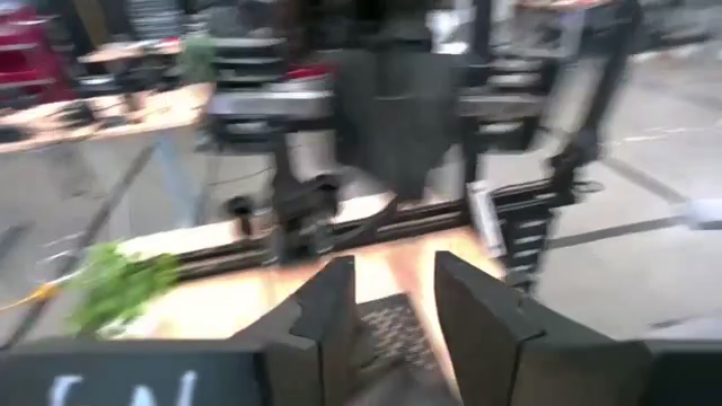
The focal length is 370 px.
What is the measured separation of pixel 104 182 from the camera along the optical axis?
115.76 inches

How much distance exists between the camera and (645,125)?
3209mm

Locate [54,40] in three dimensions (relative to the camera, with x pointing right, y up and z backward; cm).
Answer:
(-327.6, 176.5, -383.0)

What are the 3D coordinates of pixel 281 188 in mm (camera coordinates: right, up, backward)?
(-145, 31, -641)

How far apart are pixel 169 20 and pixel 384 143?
16.401 ft

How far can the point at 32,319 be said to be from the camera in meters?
1.830

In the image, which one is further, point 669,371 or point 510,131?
point 510,131

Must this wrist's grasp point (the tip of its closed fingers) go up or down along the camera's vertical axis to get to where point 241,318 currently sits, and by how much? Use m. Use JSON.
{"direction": "down", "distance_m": 0.174}

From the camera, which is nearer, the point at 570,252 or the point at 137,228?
the point at 570,252

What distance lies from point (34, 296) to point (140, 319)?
6.623 ft

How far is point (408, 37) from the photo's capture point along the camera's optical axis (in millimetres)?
182

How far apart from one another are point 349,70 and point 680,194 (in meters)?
2.939

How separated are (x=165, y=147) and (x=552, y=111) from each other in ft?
7.604

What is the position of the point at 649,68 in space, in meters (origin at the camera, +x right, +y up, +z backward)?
(3.685, 1.789, -4.667)

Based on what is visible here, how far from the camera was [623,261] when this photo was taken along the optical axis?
1.845 metres

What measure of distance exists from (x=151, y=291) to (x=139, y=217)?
2313 mm

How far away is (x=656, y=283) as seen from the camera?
5.584 feet

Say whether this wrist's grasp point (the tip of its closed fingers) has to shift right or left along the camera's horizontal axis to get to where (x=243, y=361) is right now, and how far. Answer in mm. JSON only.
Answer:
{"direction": "left", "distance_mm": 22}

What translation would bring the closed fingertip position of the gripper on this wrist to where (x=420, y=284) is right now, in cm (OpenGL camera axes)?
(9.2, -12.4, -55.8)

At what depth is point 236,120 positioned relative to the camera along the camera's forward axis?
0.188 m

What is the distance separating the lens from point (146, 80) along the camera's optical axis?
1974 mm

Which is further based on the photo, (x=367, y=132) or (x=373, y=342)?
(x=373, y=342)

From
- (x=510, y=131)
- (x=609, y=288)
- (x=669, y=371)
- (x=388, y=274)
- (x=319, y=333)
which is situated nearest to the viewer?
(x=669, y=371)

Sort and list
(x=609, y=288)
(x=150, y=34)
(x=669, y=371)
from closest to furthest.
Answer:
(x=669, y=371)
(x=609, y=288)
(x=150, y=34)

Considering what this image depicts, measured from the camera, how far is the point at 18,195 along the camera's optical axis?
2934 mm

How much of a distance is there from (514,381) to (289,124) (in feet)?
0.537

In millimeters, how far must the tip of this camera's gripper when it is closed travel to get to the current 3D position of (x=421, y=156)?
63
